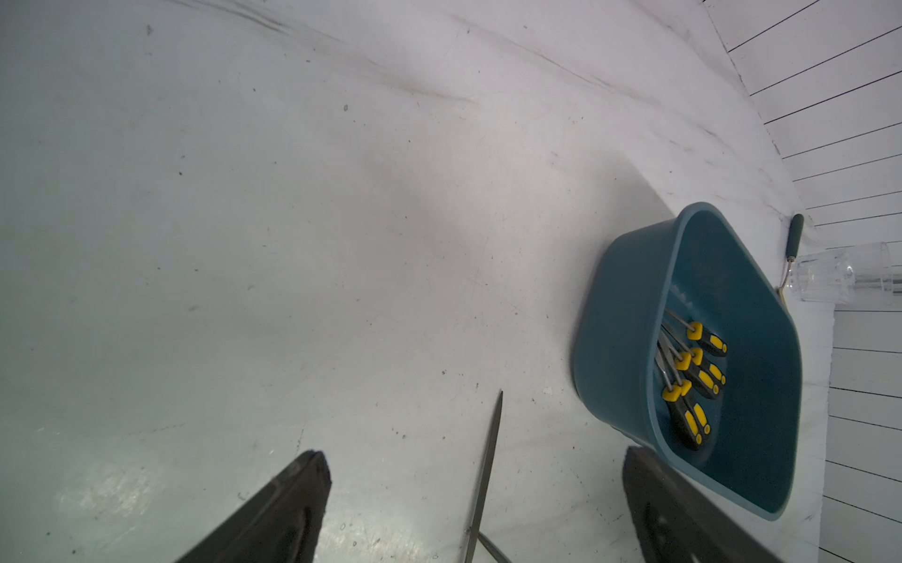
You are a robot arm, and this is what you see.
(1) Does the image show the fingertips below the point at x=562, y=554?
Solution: No.
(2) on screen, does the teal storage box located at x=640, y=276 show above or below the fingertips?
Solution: In the image, the teal storage box located at x=640, y=276 is above the fingertips.
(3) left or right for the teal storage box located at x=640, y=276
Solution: With respect to the fingers, the teal storage box is located on the right.
